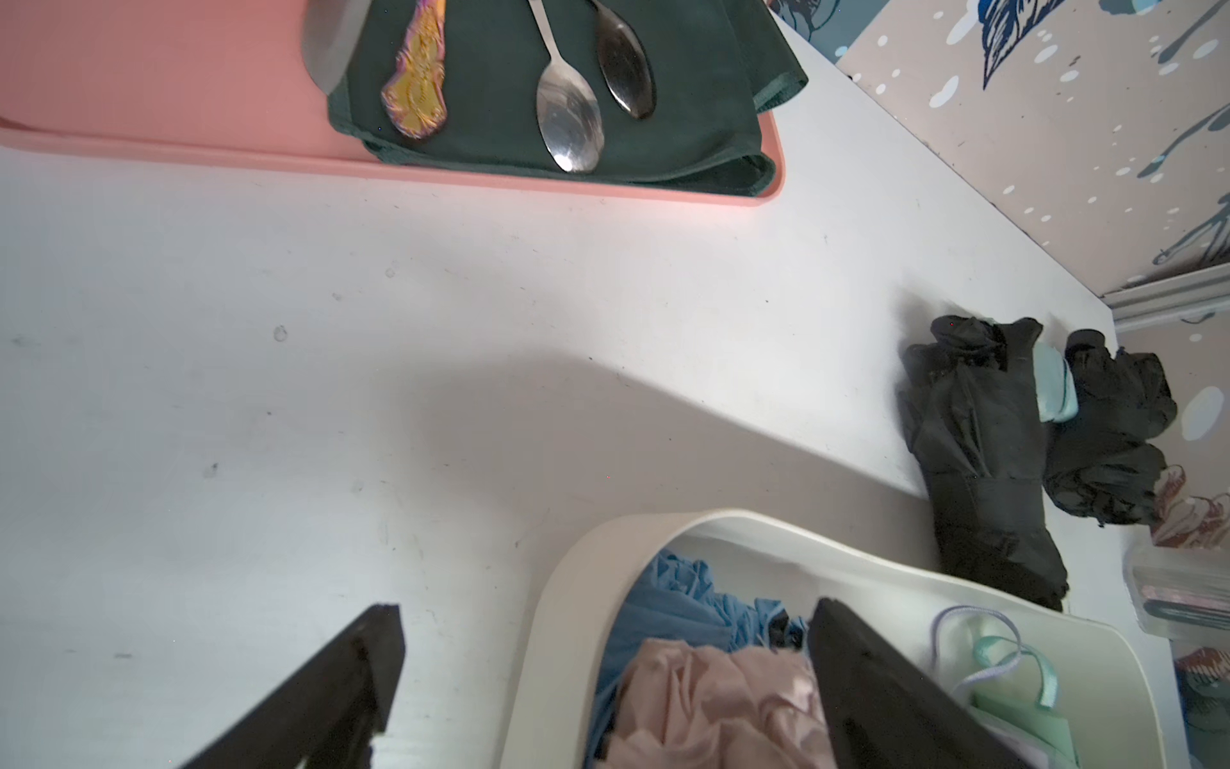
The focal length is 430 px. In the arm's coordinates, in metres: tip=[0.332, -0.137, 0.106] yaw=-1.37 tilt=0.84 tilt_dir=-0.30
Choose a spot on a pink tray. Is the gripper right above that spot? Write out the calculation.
Pink tray: at (173, 81)
Going straight down, the gripper lands at: (501, 561)
Error right in the picture: about -0.128 m
Error up in the picture: about 0.162 m
Picture right, in the arm's axes = (cos(yaw), sin(yaw)) = (cos(-1.37), sin(-1.37)) = (0.199, -0.980)
Picture up, in the arm's axes = (-sin(yaw), cos(yaw)) = (0.980, 0.199)
Move = error right * picture right + error up * picture up = -0.128 * (0.199, -0.980) + 0.162 * (0.980, 0.199) = (0.133, 0.158) m
New position = tip + move = (0.332, -0.137) + (0.133, 0.158) = (0.465, 0.021) m
Length of the move = sqrt(0.133^2 + 0.158^2) = 0.207 m
Lined up (within 0.02 m)? 0.207 >= 0.02, so no
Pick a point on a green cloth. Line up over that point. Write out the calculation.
Green cloth: at (728, 70)
Going straight down, the gripper lands at: (501, 561)
Error right in the picture: about 0.122 m
Error up in the picture: about 0.266 m
Picture right, in the arm's axes = (cos(yaw), sin(yaw)) = (cos(-1.37), sin(-1.37)) = (0.199, -0.980)
Picture up, in the arm's axes = (-sin(yaw), cos(yaw)) = (0.980, 0.199)
Move = error right * picture right + error up * picture up = 0.122 * (0.199, -0.980) + 0.266 * (0.980, 0.199) = (0.285, -0.067) m
New position = tip + move = (0.332, -0.137) + (0.285, -0.067) = (0.617, -0.204) m
Length of the move = sqrt(0.285^2 + (-0.067)^2) = 0.293 m
Already lined up (within 0.02 m)? 0.293 >= 0.02, so no
